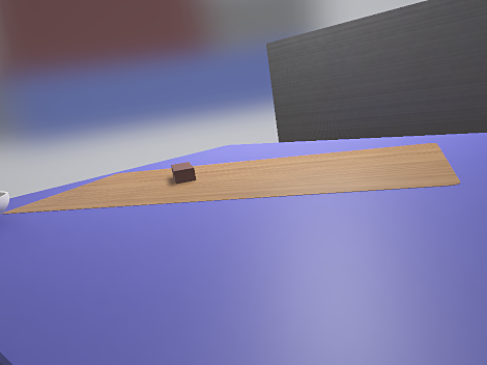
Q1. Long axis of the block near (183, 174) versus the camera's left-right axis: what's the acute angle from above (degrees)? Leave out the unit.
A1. 77

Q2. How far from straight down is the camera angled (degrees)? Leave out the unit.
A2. 79

